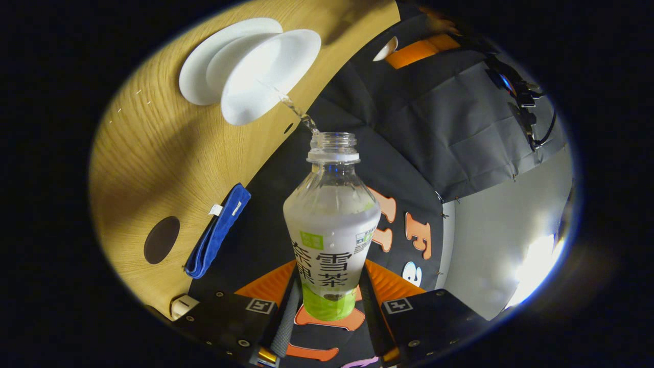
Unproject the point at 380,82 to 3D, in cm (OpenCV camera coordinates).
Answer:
(26.0, -61.0, 64.2)

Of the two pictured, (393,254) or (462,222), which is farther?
(462,222)

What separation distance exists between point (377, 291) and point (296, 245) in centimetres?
6.0

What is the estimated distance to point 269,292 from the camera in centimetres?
7.6

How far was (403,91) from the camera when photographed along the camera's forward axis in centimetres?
65.9

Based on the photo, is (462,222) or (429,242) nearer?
(429,242)

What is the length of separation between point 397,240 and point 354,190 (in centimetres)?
79.4

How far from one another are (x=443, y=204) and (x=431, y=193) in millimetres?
348

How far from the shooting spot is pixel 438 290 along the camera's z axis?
0.061m

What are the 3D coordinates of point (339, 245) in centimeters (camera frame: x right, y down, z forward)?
(0.5, 3.2, 7.5)

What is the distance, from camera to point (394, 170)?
0.923 metres

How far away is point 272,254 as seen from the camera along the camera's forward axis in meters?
0.477

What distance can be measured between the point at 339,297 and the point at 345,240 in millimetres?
73

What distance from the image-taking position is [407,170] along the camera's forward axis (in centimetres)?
100.7

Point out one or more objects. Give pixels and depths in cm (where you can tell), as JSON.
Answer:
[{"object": "white porcelain teacup", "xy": [271, 71]}, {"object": "green-and-white label", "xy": [331, 230], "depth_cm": 7.1}]

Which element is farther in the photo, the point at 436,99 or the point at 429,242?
the point at 429,242

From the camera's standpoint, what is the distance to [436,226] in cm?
107.4

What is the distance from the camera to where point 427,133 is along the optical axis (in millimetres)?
804
